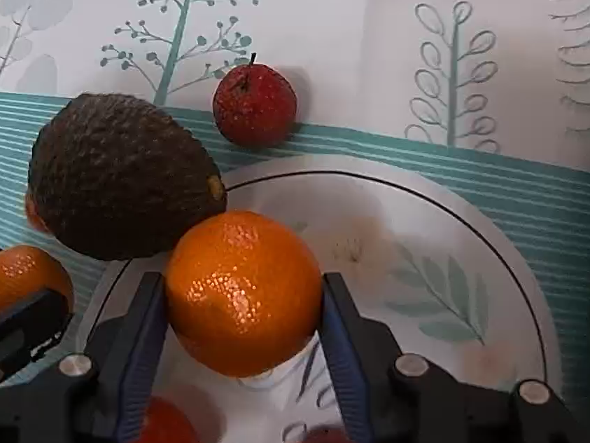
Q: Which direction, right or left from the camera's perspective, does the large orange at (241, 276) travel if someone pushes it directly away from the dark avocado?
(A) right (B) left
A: (A) right
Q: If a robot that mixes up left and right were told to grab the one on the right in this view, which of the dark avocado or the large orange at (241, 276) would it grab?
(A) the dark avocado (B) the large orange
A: (A) the dark avocado
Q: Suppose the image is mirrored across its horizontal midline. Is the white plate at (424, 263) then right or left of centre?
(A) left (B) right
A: (B) right
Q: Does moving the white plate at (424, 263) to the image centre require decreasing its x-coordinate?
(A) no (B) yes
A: (B) yes
